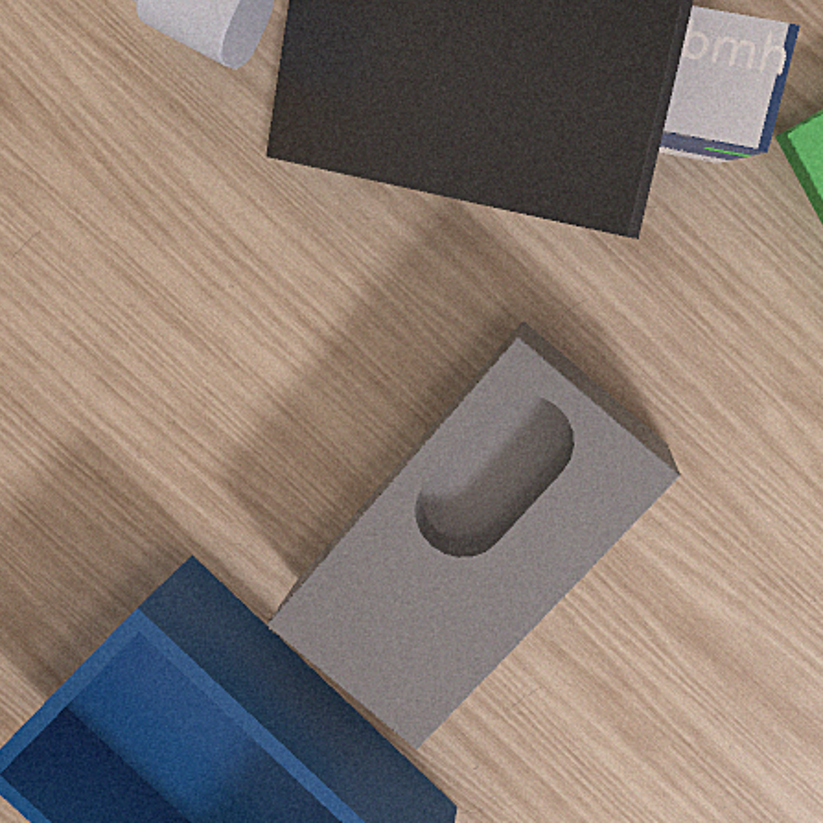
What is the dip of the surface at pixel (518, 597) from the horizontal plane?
around 0 degrees

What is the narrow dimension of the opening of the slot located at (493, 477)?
around 4.0 cm

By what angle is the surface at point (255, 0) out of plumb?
around 0 degrees

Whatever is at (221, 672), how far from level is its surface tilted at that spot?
around 89 degrees

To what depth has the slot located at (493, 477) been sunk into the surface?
around 1.9 cm

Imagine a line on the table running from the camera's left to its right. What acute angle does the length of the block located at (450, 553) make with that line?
around 51 degrees

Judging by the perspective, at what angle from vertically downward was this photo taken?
around 15 degrees

